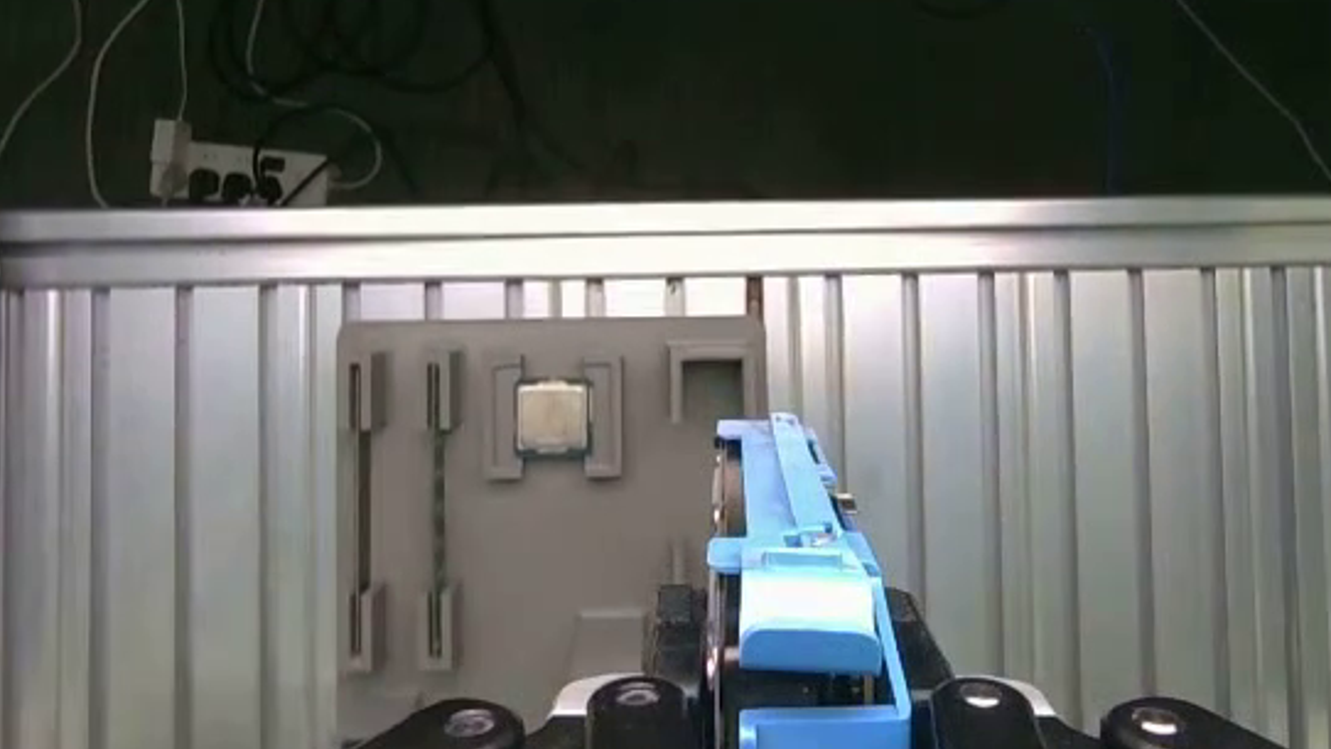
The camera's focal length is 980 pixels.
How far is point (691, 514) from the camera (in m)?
0.47
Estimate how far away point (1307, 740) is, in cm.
49.6
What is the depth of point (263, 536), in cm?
46.4
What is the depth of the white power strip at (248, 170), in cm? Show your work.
Actual size ≈ 23.1 cm
Opposite edges: (152, 158), (330, 181)
Size in pixels = √((330 - 152)² + (181 - 158)²) = 179 px
Depth = focal length × actual size / size in pixels = 980 × 23.1 / 179 = 126.5 cm
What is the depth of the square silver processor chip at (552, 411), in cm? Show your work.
Actual size ≈ 3.5 cm
Opposite edges: (552, 381), (552, 455)
Size in pixels = 455 - 381 = 74 px
Depth = focal length × actual size / size in pixels = 980 × 3.5 / 74 = 46.4 cm
